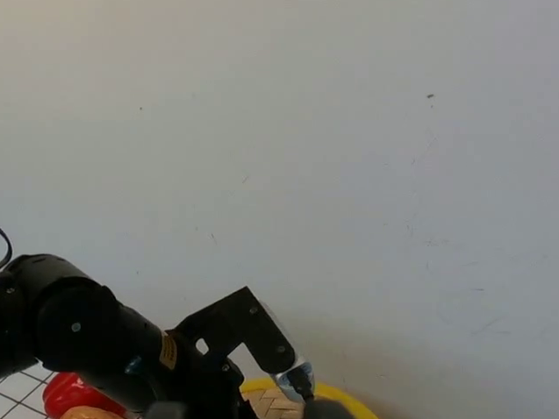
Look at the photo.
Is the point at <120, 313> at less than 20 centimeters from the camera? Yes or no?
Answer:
no
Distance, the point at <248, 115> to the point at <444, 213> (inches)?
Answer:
6.9 inches
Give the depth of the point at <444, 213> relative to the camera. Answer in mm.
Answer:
627 millimeters
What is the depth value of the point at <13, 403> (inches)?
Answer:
36.5 inches
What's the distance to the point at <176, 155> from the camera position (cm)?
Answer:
71.9 centimeters
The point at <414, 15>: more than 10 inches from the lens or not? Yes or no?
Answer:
yes
